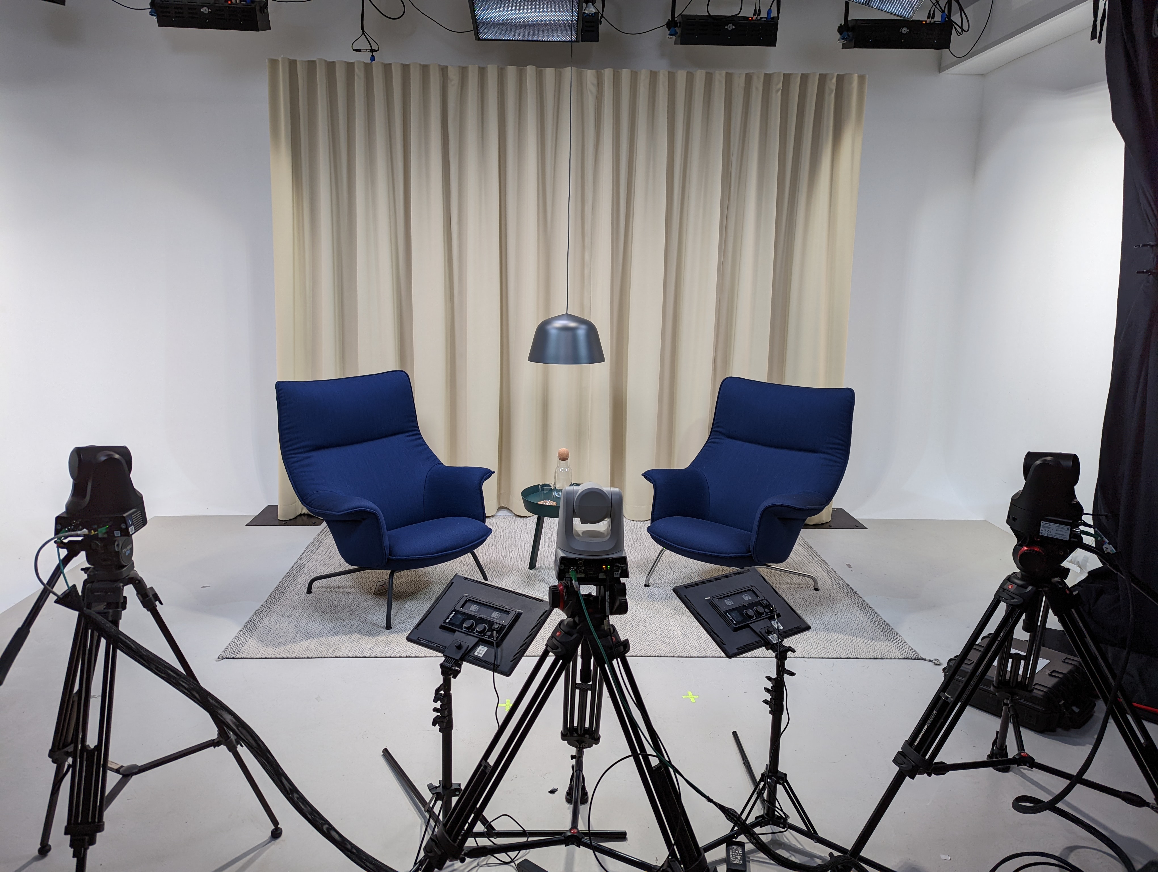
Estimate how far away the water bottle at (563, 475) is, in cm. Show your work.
Endpoints: (559, 449), (559, 496)
True size ~ 24.8 cm
Size in pixels = 496 - 449 = 47 px
Focal length ~ 800 px
Distance from the camera = focal length * true size / size in pixels = 800 * 24.8 / 47 = 422.1 cm
